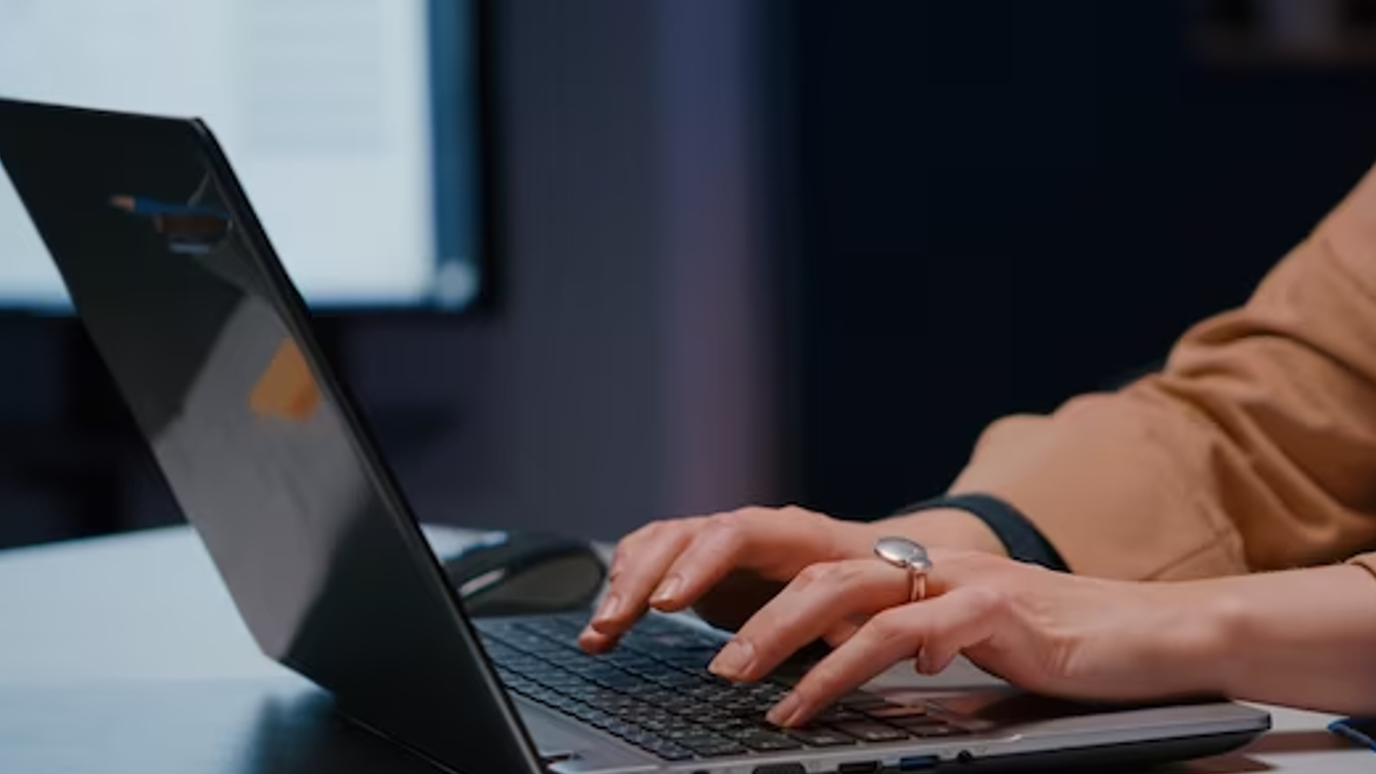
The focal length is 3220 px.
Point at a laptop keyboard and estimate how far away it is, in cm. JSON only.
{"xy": [677, 693], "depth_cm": 114.6}
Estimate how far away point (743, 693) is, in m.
1.147
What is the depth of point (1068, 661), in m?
1.143
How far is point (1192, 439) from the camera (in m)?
1.532
